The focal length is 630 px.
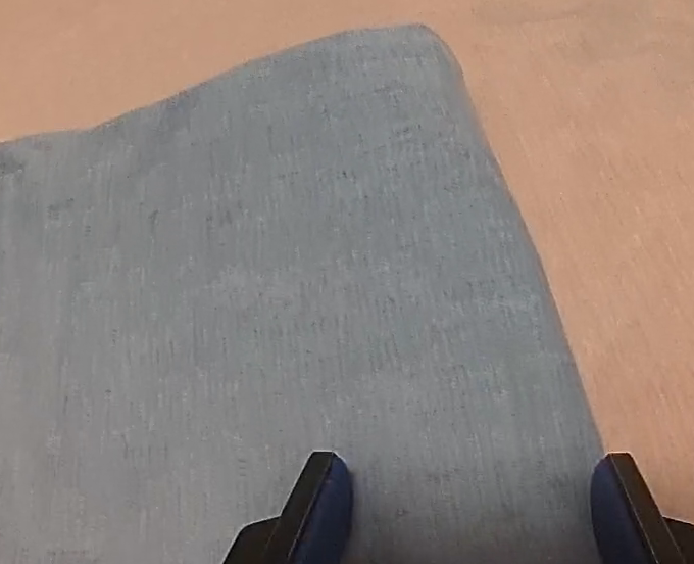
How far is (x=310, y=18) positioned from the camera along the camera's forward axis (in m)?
0.23

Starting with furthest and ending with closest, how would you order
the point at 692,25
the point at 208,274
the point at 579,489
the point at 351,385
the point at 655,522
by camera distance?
the point at 692,25
the point at 208,274
the point at 351,385
the point at 579,489
the point at 655,522

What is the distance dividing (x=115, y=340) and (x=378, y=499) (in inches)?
2.91

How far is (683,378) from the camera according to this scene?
0.391ft

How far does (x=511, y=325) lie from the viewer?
12.8cm

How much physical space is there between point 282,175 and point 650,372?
0.10 meters

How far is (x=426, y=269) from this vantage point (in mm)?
138

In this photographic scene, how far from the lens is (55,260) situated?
160 millimetres

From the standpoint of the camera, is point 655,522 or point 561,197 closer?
point 655,522

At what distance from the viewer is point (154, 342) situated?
5.59 inches

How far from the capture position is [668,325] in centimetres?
12.7

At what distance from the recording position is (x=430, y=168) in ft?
0.49

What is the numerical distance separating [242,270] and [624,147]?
0.354 feet

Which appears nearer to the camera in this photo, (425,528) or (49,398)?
(425,528)

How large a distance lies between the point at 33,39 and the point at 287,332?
0.26 metres

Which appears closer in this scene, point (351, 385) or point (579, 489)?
point (579, 489)

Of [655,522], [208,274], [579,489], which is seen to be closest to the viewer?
[655,522]

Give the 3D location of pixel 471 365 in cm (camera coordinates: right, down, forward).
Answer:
(2.5, 1.7, 12.5)

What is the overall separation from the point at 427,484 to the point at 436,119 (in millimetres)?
90

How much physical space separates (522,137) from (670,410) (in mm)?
89

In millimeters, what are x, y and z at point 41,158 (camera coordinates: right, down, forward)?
(-96, -38, 176)

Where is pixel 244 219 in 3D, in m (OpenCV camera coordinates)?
(-0.025, -0.015, 0.152)

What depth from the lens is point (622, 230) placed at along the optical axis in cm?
14.5
